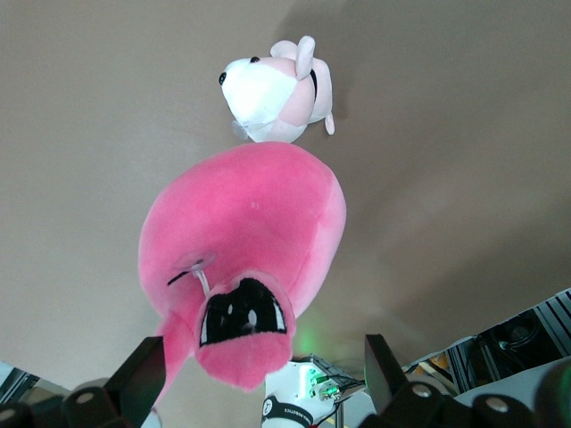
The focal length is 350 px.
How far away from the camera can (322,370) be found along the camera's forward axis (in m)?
0.892

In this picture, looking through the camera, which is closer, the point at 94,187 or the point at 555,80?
the point at 555,80

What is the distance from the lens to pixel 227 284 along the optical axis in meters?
0.168

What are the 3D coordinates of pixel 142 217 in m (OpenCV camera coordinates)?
(-0.296, 0.003, 0.701)

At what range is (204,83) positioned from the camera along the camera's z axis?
1.764 feet

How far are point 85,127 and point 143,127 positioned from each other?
0.356 ft

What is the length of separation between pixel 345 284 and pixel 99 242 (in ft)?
1.797

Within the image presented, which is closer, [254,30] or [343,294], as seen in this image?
[254,30]

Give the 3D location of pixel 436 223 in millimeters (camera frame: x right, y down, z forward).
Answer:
(275, 15, 635)

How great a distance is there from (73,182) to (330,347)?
697 millimetres

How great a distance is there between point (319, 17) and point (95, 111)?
0.399 m

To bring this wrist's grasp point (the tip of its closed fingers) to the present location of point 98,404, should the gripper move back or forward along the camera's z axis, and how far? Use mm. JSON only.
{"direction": "back", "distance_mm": 63}

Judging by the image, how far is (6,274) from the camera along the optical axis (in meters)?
0.857

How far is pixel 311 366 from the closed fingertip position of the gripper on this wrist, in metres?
0.802

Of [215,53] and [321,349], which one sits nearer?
[215,53]

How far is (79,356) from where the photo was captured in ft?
3.423

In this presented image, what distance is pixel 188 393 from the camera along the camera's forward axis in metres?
1.097

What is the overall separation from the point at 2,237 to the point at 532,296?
1169 millimetres

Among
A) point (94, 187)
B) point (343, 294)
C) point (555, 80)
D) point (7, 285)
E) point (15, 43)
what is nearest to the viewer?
point (555, 80)

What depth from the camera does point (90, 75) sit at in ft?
1.799

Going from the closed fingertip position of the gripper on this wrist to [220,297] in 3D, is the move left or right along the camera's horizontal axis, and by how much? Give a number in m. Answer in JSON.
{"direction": "left", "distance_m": 0.021}

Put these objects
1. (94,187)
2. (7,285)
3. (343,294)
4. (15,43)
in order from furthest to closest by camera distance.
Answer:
(7,285), (343,294), (94,187), (15,43)

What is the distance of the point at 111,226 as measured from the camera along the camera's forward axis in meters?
0.727

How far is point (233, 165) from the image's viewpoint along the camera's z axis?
0.186 metres

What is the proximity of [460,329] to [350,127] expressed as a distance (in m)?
0.557

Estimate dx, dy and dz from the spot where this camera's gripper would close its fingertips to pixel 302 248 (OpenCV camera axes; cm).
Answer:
(1.9, -4.2, 2.2)

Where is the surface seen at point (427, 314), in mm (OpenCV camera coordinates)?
(315, 222, 772)
